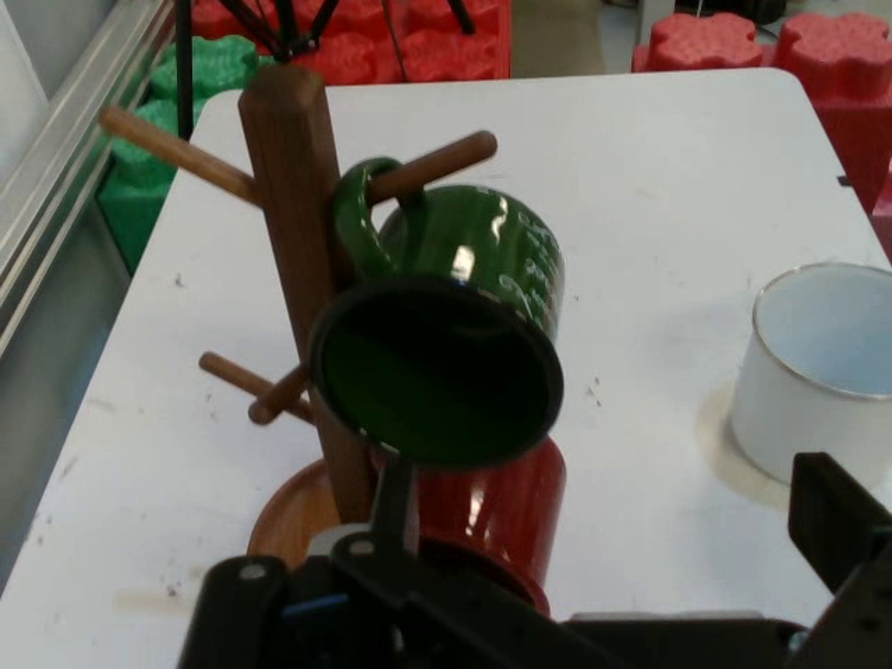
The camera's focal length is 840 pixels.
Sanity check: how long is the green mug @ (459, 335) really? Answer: 4.1 in.
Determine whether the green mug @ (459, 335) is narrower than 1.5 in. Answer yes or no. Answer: No.
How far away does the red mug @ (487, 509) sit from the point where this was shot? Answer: 14.7 in.
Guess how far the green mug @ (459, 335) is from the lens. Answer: 14.2 in.
